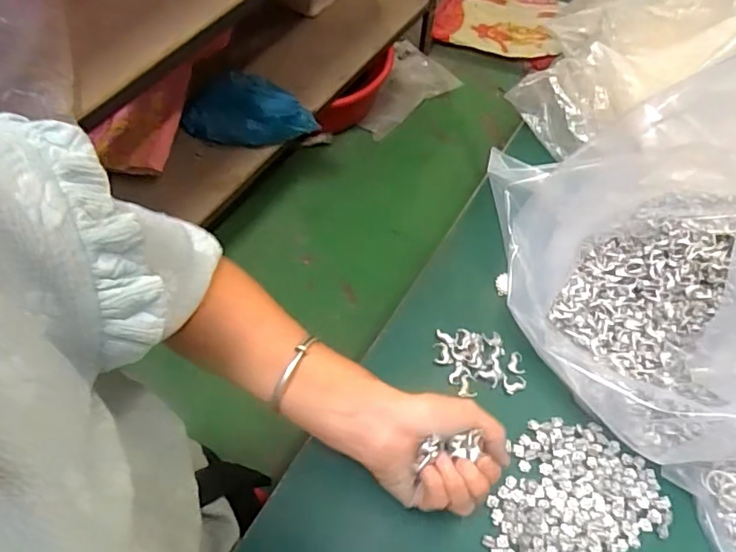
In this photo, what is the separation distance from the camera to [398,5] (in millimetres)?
1461

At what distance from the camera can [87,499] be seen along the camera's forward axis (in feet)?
0.79

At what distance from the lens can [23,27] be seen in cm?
82.3

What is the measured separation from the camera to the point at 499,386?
465 millimetres

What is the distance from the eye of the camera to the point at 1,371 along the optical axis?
0.21 meters

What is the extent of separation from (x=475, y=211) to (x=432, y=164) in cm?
98.6

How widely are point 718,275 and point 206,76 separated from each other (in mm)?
1042

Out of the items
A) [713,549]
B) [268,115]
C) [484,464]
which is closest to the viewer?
[484,464]

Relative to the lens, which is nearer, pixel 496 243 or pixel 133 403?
pixel 133 403

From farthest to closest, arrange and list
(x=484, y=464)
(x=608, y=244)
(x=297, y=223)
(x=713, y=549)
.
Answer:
(x=297, y=223) > (x=608, y=244) > (x=713, y=549) > (x=484, y=464)

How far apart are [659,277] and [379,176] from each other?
3.579ft

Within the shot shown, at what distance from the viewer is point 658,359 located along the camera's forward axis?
0.43m

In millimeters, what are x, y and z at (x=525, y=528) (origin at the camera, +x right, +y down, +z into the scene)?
(118, 190, 408)

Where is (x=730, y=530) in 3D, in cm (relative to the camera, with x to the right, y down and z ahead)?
(27.2, 19.1, 40.8)

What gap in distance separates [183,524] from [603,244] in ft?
1.39

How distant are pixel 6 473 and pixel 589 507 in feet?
1.28

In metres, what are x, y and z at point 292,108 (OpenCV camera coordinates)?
(-0.164, -0.363, 1.180)

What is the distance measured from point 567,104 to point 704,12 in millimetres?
289

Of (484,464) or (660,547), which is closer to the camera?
(484,464)

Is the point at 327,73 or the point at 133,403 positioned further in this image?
the point at 327,73

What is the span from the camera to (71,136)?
0.25m

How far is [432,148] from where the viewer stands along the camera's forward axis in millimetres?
1526

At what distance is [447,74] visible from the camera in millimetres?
1653
